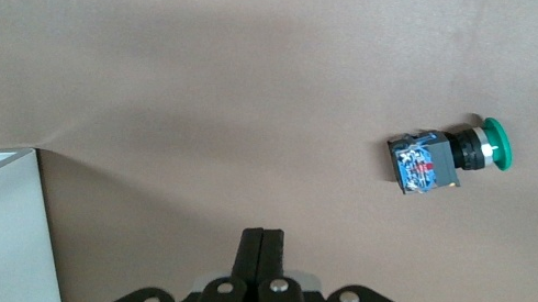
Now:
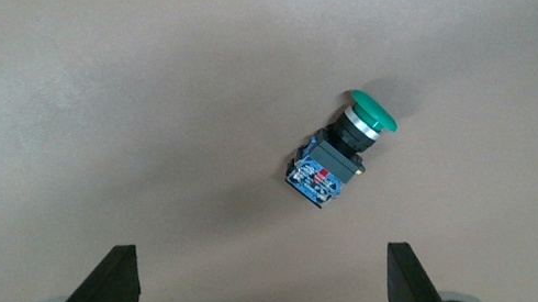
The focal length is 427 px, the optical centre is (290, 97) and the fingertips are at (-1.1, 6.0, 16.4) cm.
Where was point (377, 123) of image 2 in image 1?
[502, 154]
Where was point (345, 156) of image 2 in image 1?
[454, 164]
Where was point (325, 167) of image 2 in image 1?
[433, 162]
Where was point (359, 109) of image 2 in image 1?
[493, 134]
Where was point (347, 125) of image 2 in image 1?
[473, 141]
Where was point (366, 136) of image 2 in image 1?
[483, 159]
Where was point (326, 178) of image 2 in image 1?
[427, 172]
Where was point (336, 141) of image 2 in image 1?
[455, 148]
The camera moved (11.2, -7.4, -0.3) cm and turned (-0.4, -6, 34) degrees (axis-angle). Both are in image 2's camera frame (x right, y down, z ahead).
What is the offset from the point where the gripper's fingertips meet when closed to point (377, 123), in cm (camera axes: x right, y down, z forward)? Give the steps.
Match in image 1: (502, 154)
Lens distortion: small
Corrected for the turn = (502, 154) rotated by (0.4, 6, -34) degrees = (553, 5)
Shift in x = 553 − 377 = 176 px
Pixels from centre = 553 − 290 = 263 px
Depth = (focal length × move right − pixels from centre × move ahead) / shift = (427 × 11.2 − 263 × (-0.3)) / 176 = (4782.4 − (-78.9)) / 176 = 4861.3 / 176 = 27.6 cm
Right of the camera = (x − centre x) × depth / focal length = (377 − 290) × 27.6 / 427 = 5.6 cm
Down from the camera = (y − centre y) × depth / focal length = (123 − 97) × 27.6 / 427 = 1.7 cm
Offset = (right, down, depth) − fingertips = (5.6, 1.7, 27.6) − (-1.1, 6.0, 16.4) = (6.7, -4.3, 11.2) cm
Between the fingers? no
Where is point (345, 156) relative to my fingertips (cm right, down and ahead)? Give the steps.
Match in image 1: (454, 164)
Lens distortion: small
Corrected for the turn = (454, 164) rotated by (0.4, 6, -34) degrees = (514, 43)
Shift in x = 514 − 345 = 169 px
Pixels from centre = 514 − 290 = 224 px
Depth = (focal length × move right − pixels from centre × move ahead) / shift = (427 × 11.2 − 224 × (-0.3)) / 169 = (4782.4 − (-67.2)) / 169 = 4849.6 / 169 = 28.7 cm
Right of the camera = (x − centre x) × depth / focal length = (345 − 290) × 28.7 / 427 = 3.7 cm
Down from the camera = (y − centre y) × depth / focal length = (156 − 97) × 28.7 / 427 = 4.0 cm
Offset = (right, down, depth) − fingertips = (3.7, 4.0, 28.7) − (-1.1, 6.0, 16.4) = (4.8, -2.0, 12.3) cm
Between the fingers? no
